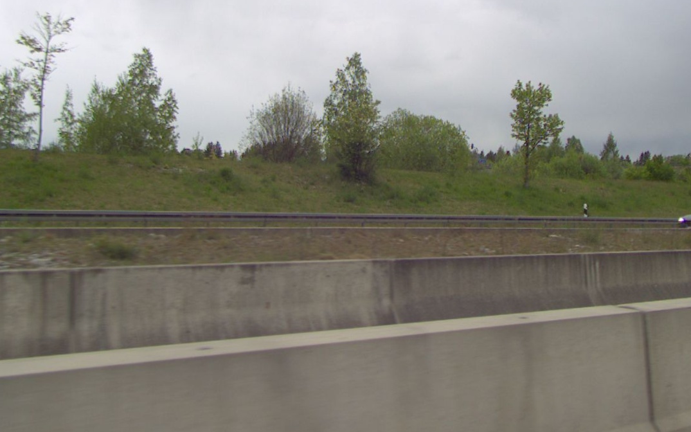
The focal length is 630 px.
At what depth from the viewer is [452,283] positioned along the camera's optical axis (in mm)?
7916

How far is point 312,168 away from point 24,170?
1472 centimetres

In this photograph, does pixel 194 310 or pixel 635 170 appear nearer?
pixel 194 310

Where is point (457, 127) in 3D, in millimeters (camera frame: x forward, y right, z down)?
(52255, 9235, -7004)

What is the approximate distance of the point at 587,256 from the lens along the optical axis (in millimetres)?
9311

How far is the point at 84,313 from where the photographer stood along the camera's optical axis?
558 centimetres

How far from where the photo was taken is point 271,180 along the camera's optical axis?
100 ft

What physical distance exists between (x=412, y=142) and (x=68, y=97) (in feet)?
72.9

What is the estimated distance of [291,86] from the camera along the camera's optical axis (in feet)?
118

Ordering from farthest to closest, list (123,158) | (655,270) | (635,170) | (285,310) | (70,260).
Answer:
(635,170) > (123,158) > (655,270) > (285,310) > (70,260)

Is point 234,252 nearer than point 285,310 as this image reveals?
No

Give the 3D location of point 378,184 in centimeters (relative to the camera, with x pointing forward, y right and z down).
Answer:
(3375, 174, -160)

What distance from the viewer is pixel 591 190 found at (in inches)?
1867

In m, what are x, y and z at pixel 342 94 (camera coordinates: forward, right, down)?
(44.67, -0.23, -8.30)

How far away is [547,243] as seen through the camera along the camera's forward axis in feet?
32.5

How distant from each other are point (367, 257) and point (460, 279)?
1.28 m

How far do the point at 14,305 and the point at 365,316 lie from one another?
351cm

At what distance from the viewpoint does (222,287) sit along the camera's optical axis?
631 centimetres

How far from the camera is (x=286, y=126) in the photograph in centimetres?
3646

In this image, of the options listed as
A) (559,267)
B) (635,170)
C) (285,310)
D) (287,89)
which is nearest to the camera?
(285,310)

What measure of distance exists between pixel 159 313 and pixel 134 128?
2844cm

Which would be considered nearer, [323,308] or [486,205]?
[323,308]

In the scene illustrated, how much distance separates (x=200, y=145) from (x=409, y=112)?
2194cm
